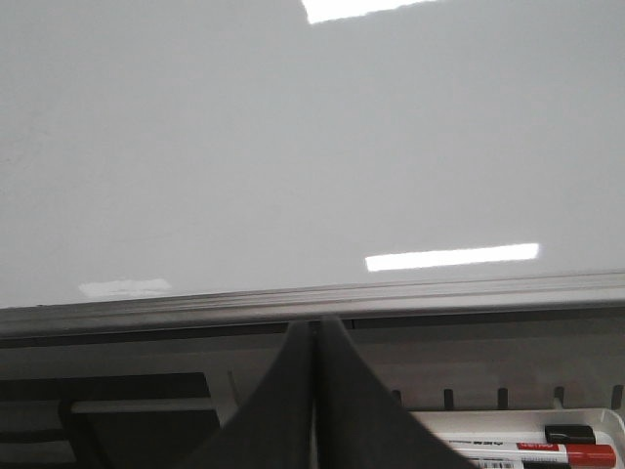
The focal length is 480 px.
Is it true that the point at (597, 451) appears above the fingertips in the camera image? no
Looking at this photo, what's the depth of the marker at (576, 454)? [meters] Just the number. 0.349
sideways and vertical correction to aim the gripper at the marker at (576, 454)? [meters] 0.190 right, 0.208 down
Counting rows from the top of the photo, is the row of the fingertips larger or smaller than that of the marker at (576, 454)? smaller
